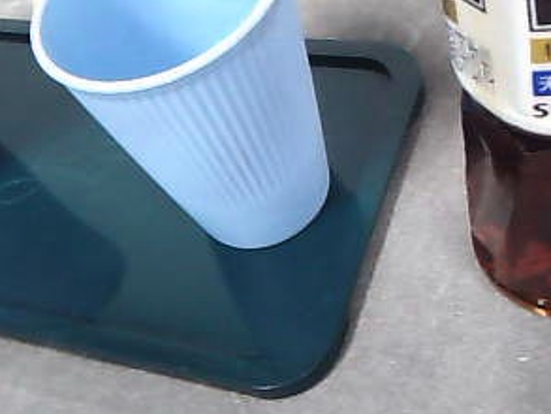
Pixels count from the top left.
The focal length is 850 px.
* **the surface at (x=153, y=98) observed depth:** 24.0 centimeters
* **estimated depth of the surface at (x=194, y=358):** 29.9 centimeters
* **camera depth of the surface at (x=72, y=113):** 39.1 centimeters
* **depth difference (the surface at (x=275, y=66) farther than the surface at (x=446, y=8)):** 5.8 centimeters
